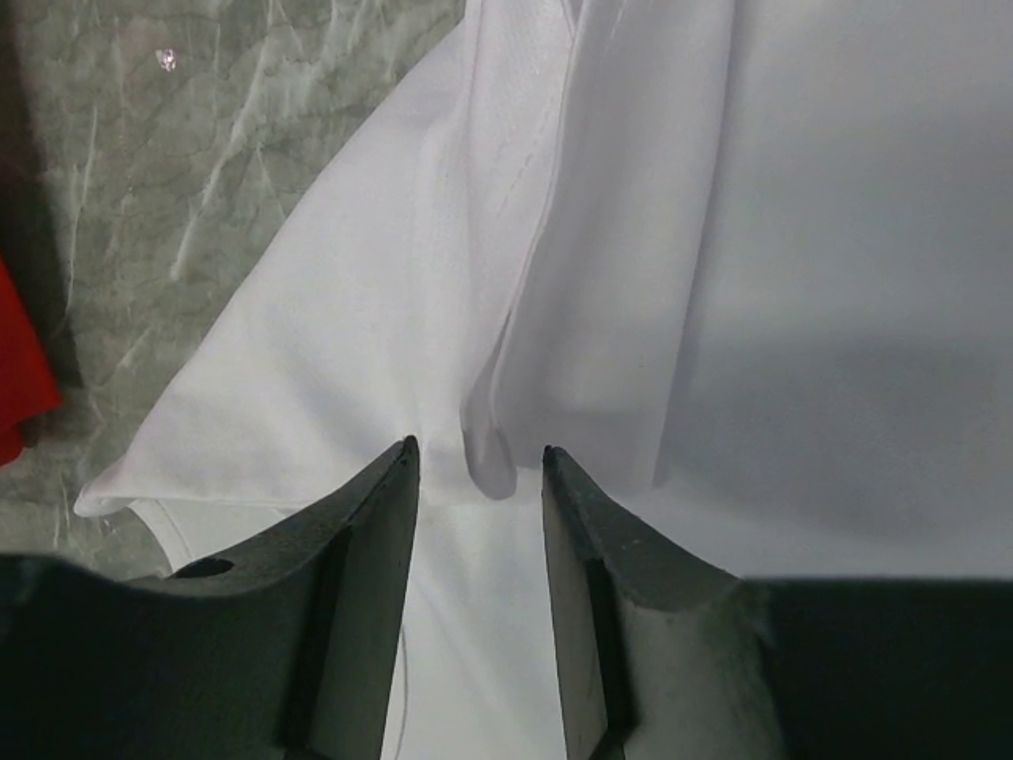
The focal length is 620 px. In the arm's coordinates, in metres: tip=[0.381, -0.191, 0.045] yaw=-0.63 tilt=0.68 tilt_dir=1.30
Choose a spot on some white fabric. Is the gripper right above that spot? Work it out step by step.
White fabric: at (757, 193)
Spot straight below the gripper: (486, 450)
Error right in the image ~ 0.059 m
Error up in the image ~ 0.062 m
Image right, in the arm's axes = (cos(yaw), sin(yaw)) = (cos(-0.63), sin(-0.63)) = (0.808, -0.589)
Image up, in the arm's axes = (-sin(yaw), cos(yaw)) = (0.589, 0.808)
Move = error right * image right + error up * image up = 0.059 * (0.808, -0.589) + 0.062 * (0.589, 0.808) = (0.084, 0.015) m
Target = tip + move = (0.381, -0.191) + (0.084, 0.015) = (0.465, -0.176) m
Length of the move = sqrt(0.084**2 + 0.015**2) = 0.085 m
Lined up (within 0.02 m)? 0.085 >= 0.02, so no
